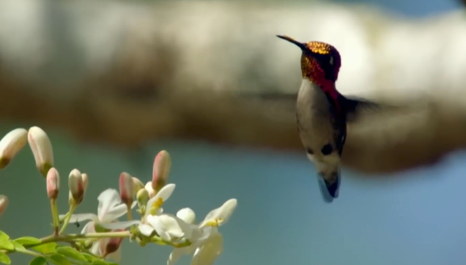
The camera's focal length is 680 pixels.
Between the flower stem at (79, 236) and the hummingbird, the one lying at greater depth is the hummingbird.
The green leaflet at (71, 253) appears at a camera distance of 7 inches.
